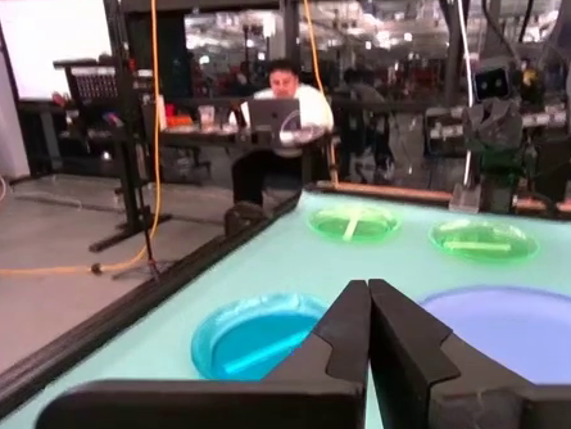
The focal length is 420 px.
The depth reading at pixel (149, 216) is 3.02m.
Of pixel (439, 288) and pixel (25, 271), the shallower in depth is pixel (439, 288).
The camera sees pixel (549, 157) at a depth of 0.98m.
